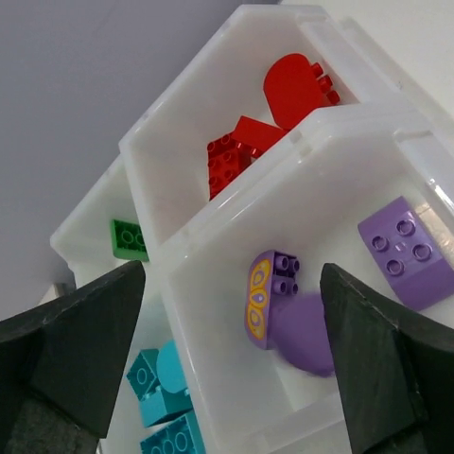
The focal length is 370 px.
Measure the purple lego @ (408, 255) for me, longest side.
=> Roughly 6.1cm.
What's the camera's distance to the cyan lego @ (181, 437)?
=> Roughly 28.1cm.
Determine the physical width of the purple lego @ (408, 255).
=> Roughly 3.1cm.
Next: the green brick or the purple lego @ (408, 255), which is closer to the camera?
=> The purple lego.
